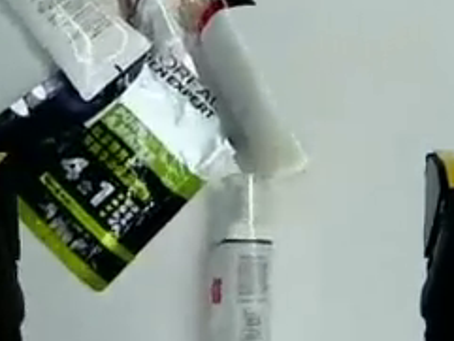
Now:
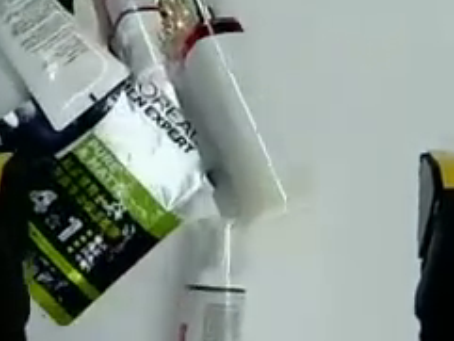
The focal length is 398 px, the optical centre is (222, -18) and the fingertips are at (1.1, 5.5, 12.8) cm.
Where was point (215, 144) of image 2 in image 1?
[233, 108]
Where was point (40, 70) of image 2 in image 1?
[67, 44]
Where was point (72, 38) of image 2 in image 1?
[96, 14]
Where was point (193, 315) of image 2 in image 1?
[225, 269]
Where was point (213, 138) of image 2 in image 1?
[232, 102]
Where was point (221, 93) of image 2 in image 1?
[236, 61]
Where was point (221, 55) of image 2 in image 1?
[234, 27]
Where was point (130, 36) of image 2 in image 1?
[150, 12]
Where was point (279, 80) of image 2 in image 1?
[287, 52]
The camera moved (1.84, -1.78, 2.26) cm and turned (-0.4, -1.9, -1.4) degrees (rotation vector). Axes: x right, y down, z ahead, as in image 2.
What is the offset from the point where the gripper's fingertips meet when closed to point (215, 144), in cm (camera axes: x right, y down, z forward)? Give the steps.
Match in image 1: (233, 108)
Lens distortion: too large to triangulate
Depth by eye ≈ 23.0 cm
Right of the camera ≈ -0.4 cm
Down from the camera ≈ 9.9 cm
From the fingertips = (right, down, depth) - fingertips = (-0.4, 9.9, 23.0) - (1.1, 5.5, 12.8) = (-1.5, 4.4, 10.2) cm
Between the fingers? no
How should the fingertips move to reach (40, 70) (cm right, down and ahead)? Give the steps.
Match in image 1: (67, 44)
Lens distortion: too large to triangulate
Depth by eye ≈ 21.7 cm
Right of the camera ≈ -10.9 cm
Down from the camera ≈ 5.3 cm
From the fingertips = (right, down, depth) - fingertips = (-10.9, 5.3, 21.7) - (1.1, 5.5, 12.8) = (-12.0, -0.2, 8.9) cm
Between the fingers? no
